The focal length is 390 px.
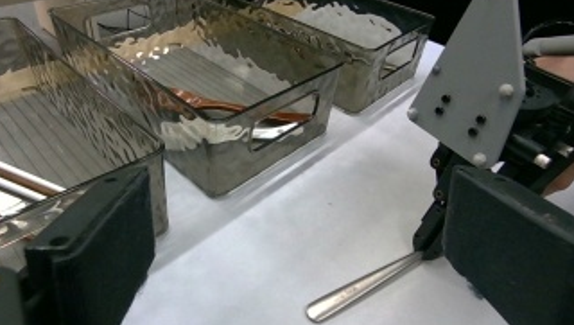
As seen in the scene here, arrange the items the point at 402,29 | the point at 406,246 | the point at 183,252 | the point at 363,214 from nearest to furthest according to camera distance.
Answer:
1. the point at 183,252
2. the point at 406,246
3. the point at 363,214
4. the point at 402,29

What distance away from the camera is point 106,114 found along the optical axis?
28.2cm

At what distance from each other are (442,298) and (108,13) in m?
0.425

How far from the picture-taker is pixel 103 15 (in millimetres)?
415

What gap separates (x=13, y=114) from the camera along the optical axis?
357mm

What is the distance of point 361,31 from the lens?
0.534 metres

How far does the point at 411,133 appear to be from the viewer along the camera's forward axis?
0.413 meters

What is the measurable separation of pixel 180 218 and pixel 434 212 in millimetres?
184

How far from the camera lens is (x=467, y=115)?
195 mm

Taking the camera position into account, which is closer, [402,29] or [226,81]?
[226,81]

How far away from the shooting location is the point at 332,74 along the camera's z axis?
339mm

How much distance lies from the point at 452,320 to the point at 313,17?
456 mm

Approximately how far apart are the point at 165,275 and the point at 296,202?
0.385 ft

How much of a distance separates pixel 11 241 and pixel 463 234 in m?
0.202

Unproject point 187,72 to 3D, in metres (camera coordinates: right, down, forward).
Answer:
(-0.118, -0.106, 0.454)

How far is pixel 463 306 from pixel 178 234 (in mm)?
201

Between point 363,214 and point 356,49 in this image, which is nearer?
point 363,214

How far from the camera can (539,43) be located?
0.687 feet

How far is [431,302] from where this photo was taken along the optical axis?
0.263 m

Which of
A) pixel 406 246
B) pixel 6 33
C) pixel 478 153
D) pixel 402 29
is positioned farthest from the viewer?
pixel 402 29

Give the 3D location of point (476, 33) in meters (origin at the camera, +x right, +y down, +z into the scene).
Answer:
(0.088, -0.060, 0.184)

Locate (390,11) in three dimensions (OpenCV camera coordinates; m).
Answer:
(0.131, -0.192, 0.501)

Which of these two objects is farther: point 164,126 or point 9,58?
point 9,58
